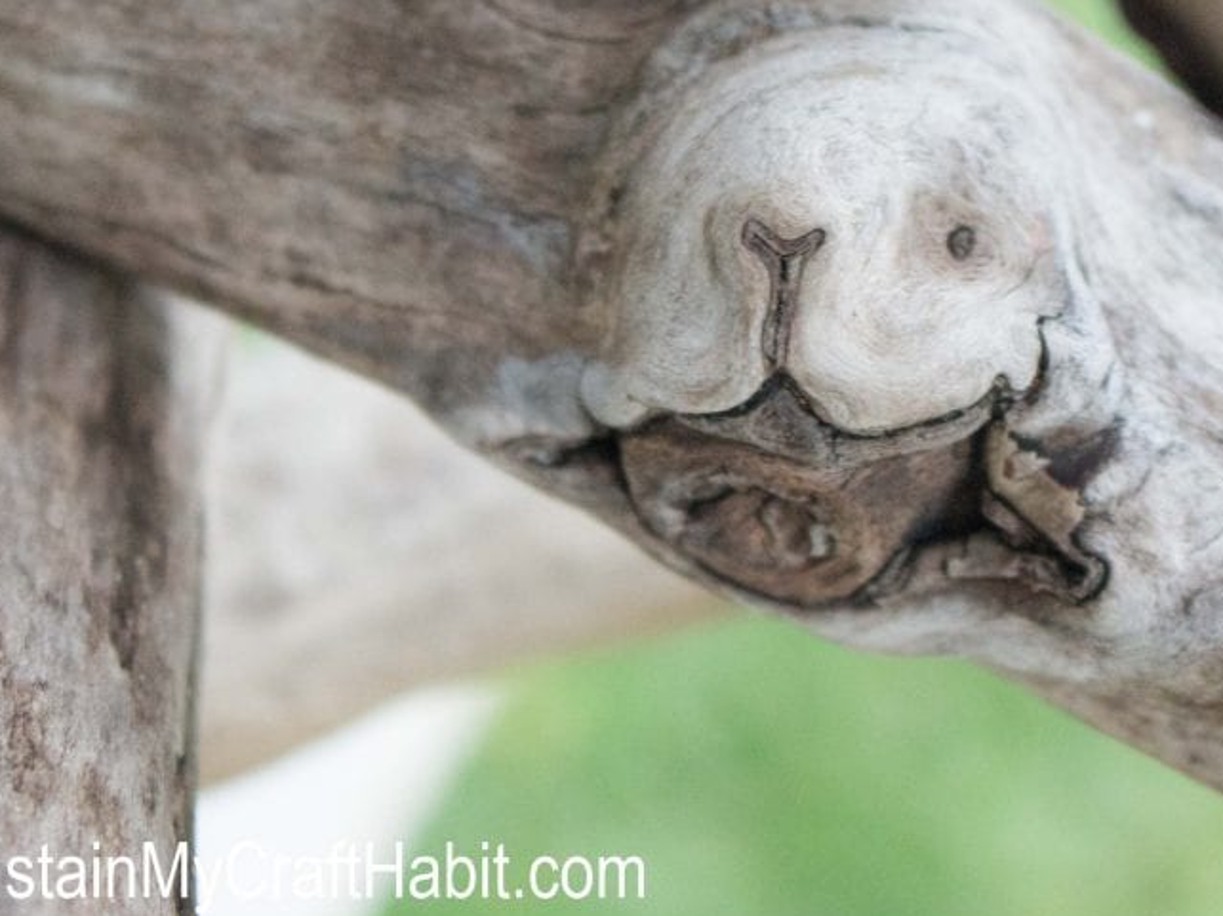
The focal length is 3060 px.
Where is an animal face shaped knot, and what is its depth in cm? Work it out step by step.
Position in the image: (841, 328)
Opposite edges: (808, 35), (867, 600)
Apparent size = √((867 - 808)² + (600 - 35)²) = 568 px
Physical size ≈ 5.5 cm
Depth = focal length · physical size / apparent size = 3060 · 5.5 / 568 = 29.6 cm
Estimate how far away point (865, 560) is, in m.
0.30
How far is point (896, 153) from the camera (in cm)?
29.3
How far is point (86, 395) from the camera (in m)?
0.34
